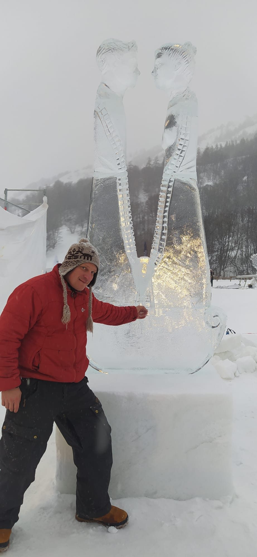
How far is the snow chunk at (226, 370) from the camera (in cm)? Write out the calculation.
Edge pixels: (214, 366), (236, 366)
Actual size ≈ 22.1 cm
Size in pixels = 236 − 214 = 22 px
Focal length ≈ 330 px
Distance = focal length × actual size ÷ size in pixels = 330 × 22.1 ÷ 22 = 331.5 cm
